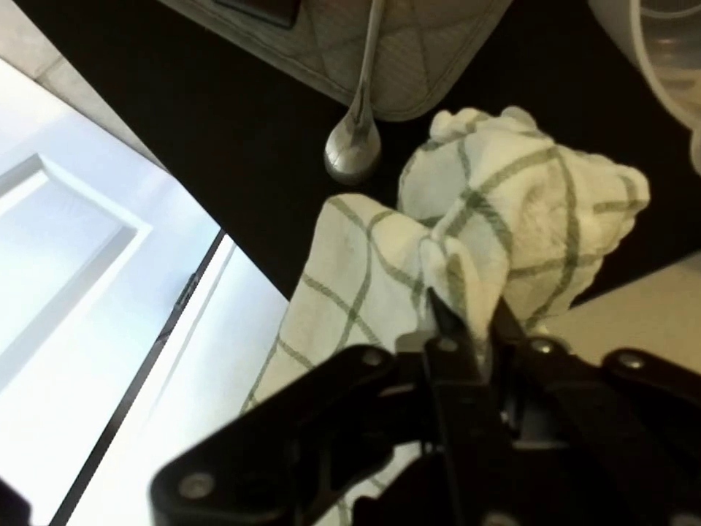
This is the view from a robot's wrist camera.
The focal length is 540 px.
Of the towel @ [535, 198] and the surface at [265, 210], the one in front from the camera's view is the towel @ [535, 198].
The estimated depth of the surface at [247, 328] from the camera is 73.8 cm.
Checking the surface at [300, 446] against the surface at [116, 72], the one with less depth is the surface at [300, 446].
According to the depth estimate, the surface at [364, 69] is 28.5 cm from the camera.
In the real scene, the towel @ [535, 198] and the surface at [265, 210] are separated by 22.2 cm, point to point.
